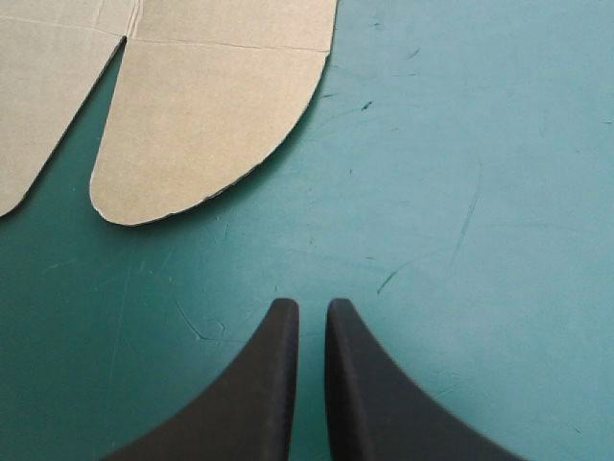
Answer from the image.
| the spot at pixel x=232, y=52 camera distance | 21.5 centimetres |
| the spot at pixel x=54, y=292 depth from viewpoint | 20.0 centimetres |
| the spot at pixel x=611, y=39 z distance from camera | 19.9 centimetres |
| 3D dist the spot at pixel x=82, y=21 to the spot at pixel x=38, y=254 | 11.1 centimetres |
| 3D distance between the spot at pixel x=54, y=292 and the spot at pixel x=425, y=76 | 18.3 centimetres |
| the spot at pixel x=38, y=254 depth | 20.4 centimetres |
